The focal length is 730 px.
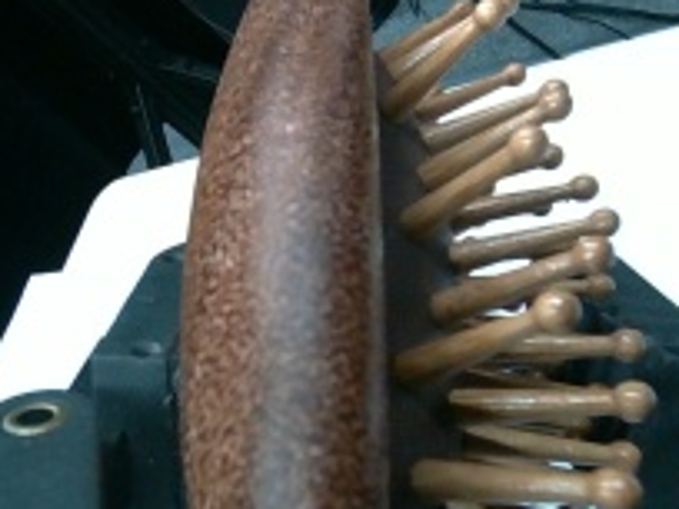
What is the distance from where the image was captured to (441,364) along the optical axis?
0.074 meters

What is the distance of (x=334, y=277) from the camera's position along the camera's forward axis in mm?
61

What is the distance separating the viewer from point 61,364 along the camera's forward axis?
0.442 meters

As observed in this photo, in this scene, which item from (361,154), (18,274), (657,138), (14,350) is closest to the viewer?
(361,154)

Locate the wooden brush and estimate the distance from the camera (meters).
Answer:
(284,334), 0.059 meters

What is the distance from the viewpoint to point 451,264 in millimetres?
86

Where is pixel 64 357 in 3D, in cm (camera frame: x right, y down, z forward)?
(-17.1, 6.4, 44.3)

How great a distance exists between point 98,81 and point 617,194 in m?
1.427

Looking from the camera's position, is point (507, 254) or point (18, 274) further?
point (18, 274)

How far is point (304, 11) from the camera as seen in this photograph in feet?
0.244

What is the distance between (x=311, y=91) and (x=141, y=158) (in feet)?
5.290

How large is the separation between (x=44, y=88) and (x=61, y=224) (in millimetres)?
274

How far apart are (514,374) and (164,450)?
3.9 centimetres

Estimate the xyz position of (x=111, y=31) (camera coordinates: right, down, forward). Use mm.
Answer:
(-435, -426, 1359)

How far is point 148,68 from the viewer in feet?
4.672

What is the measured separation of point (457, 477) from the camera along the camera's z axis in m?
0.072

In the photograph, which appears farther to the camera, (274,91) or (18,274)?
(18,274)

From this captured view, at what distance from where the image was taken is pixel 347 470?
0.185 ft
